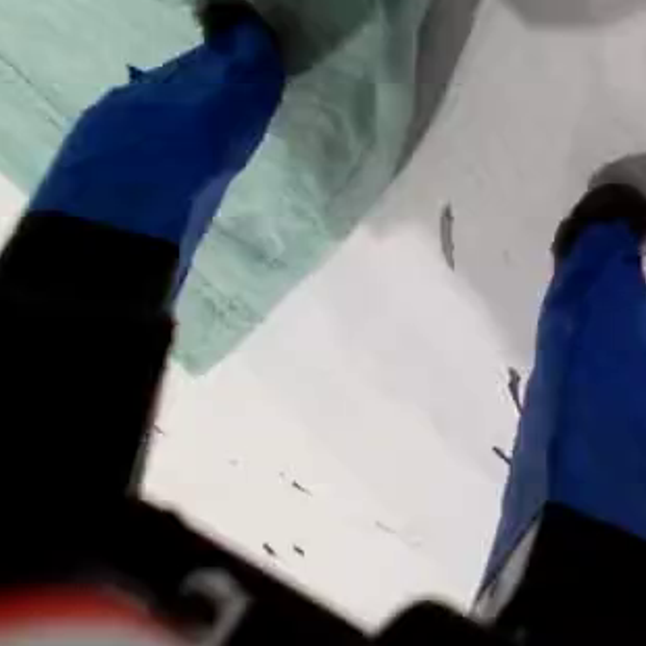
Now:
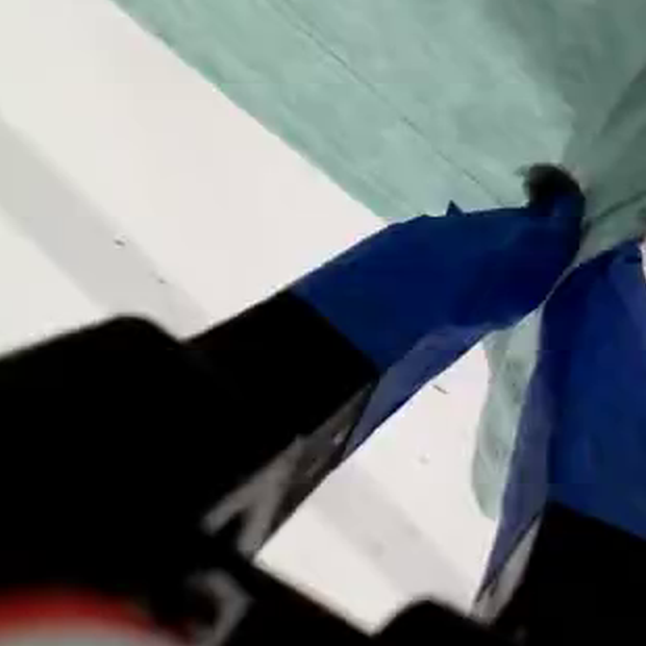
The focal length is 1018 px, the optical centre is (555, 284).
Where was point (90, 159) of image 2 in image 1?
out of view
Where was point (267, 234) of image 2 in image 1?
out of view
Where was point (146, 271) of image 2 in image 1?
out of view
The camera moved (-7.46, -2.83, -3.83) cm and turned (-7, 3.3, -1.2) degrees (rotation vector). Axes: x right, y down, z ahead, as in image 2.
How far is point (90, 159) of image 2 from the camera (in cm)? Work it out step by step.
In image 1: out of view, so can't triangulate
Depth by eye ≈ 24.7 cm
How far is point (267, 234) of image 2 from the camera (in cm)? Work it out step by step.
In image 1: out of view, so can't triangulate
Depth by eye ≈ 24.5 cm
